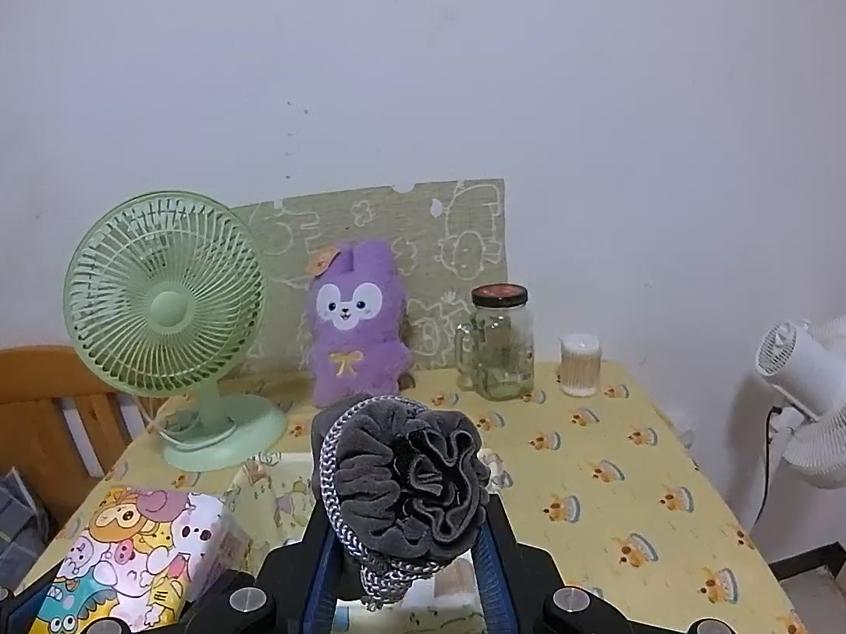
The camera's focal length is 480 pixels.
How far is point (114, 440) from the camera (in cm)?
78.1
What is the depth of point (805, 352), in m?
0.51
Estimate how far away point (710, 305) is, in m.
0.67
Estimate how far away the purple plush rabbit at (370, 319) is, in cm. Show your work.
True size ≈ 12.0 cm
Edges: (311, 327), (402, 316)
Size in pixels = √((402 - 311)² + (327 - 316)²) = 92 px
Depth = focal length × true size / size in pixels = 480 × 12.0 / 92 = 62.6 cm
